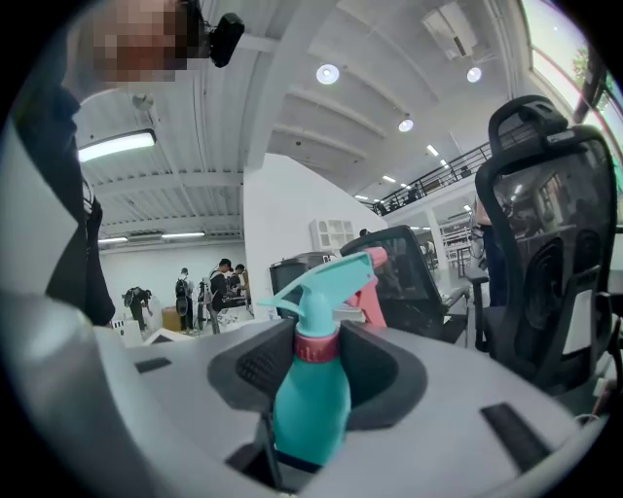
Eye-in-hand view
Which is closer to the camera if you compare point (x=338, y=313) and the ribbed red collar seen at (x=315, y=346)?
the ribbed red collar seen at (x=315, y=346)

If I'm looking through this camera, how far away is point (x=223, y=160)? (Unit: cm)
roughly 185.8cm

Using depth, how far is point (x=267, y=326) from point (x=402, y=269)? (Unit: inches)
roughly 23.9in

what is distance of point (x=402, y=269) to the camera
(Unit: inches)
roughly 21.8in

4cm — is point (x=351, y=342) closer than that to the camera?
no

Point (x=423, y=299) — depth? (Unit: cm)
roughly 52.2cm

